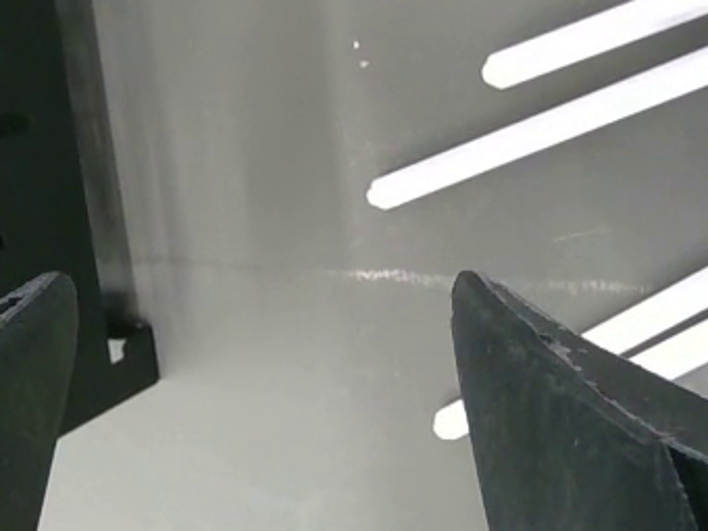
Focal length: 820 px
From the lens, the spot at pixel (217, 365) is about 10.3 in away.
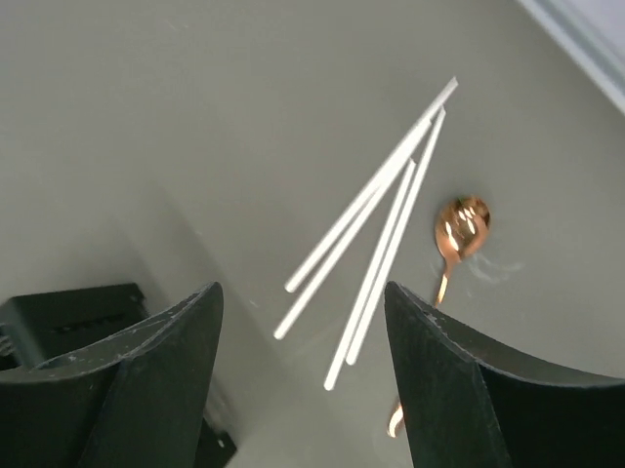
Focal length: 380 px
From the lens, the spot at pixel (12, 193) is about 16.1 in away.
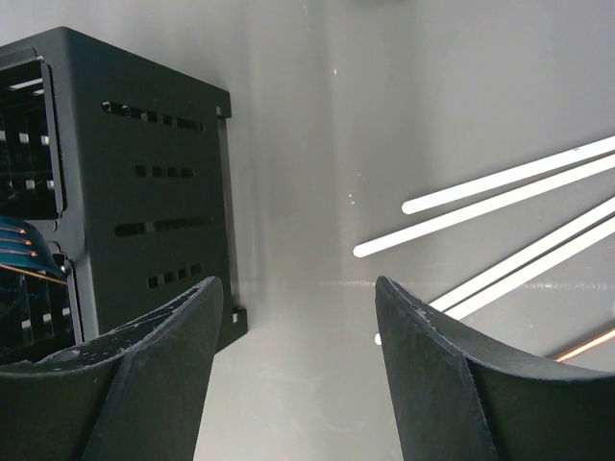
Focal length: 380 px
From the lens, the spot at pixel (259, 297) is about 11.6 in away.
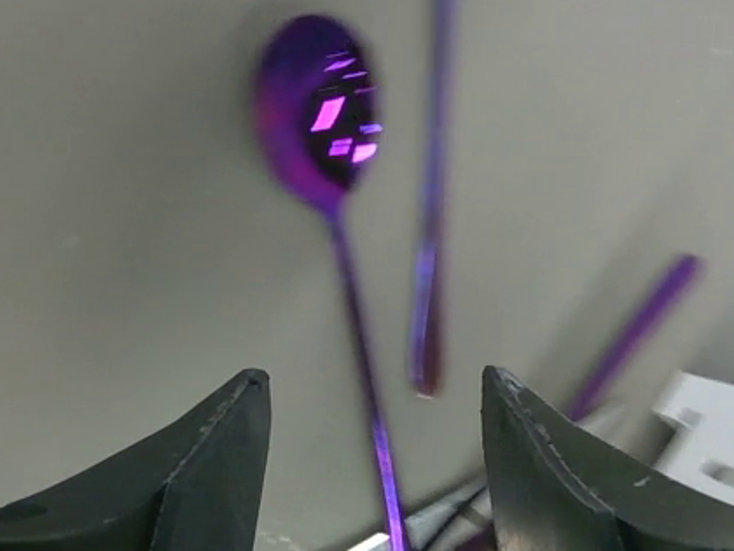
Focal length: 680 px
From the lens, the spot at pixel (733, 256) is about 10.6 in away.
